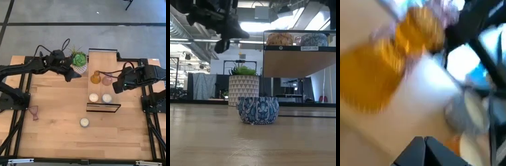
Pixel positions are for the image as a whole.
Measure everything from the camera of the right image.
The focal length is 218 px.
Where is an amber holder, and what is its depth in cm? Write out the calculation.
Location: (386, 59)
Endpoints: (342, 99), (432, 10)
Span in the image = √((432 − 342)² + (99 − 10)²) = 127 px
Physical span ≈ 10.9 cm
Depth = focal length × physical span / span in the image = 218 × 10.9 / 127 = 18.7 cm
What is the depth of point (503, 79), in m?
0.92
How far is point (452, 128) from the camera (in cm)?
29.3
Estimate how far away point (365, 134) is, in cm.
19.3
